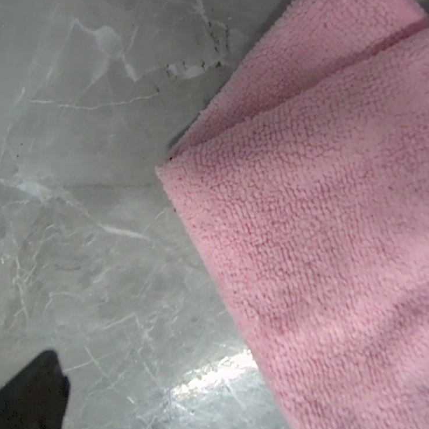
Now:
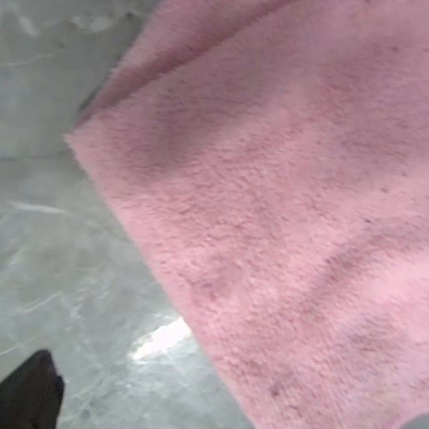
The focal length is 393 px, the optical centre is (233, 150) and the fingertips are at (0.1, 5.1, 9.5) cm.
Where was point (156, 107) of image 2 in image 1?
[241, 146]
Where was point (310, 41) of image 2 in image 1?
[386, 93]
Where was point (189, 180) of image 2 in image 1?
[266, 215]
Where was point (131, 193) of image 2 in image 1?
[211, 224]
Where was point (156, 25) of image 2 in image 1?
[243, 75]
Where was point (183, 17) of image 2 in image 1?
[268, 68]
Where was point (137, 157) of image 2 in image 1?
[220, 191]
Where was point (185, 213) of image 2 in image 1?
[260, 247]
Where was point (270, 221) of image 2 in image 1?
[339, 261]
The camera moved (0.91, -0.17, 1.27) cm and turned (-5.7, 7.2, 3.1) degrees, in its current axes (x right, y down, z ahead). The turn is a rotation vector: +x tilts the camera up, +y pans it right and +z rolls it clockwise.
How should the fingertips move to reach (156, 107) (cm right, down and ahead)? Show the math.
In image 1: (241, 146)
Lens distortion: small
Without the rotation = (241, 146) rotated by (5.7, -7.2, -3.1) degrees = (190, 107)
Parallax in x = 190 - 156 = 34 px
Pixels from centre = 190 - 233 = -43 px
Depth = (focal length * move right - pixels from centre * move ahead) / parallax = (393 * 0.91 - (-43) * 1.27) / 34 = (357.63 - (-54.61)) / 34 = 412.24 / 34 = 12.1 cm
Right of the camera = (x - centre x) * depth / focal length = (156 - 233) * 12.1 / 393 = -2.4 cm
Down from the camera = (y - centre y) * depth / focal length = (107 - 150) * 12.1 / 393 = -1.3 cm
From the fingertips = (right, down, depth) - fingertips = (-2.4, -1.3, 12.1) - (0.1, 5.1, 9.5) = (-2.5, -6.4, 2.6) cm
Would the fingertips close on that exact spot? no
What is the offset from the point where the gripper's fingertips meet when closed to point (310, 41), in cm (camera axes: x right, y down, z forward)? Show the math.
In image 1: (386, 93)
Lens distortion: small
Without the rotation = (386, 93) rotated by (5.7, -7.2, -3.1) degrees = (330, 49)
Parallax in x = 330 - 310 = 20 px
Pixels from centre = 330 - 233 = 97 px
Depth = (focal length * move right - pixels from centre * move ahead) / parallax = (393 * 0.91 - 97 * 1.27) / 20 = (357.63 - 123.19) / 20 = 234.44 / 20 = 11.7 cm
Right of the camera ~ 2.3 cm
Down from the camera ~ -3.1 cm
From the fingertips = (right, down, depth) - fingertips = (2.3, -3.1, 11.7) - (0.1, 5.1, 9.5) = (2.2, -8.2, 2.2) cm
Would the fingertips close on that exact spot? no
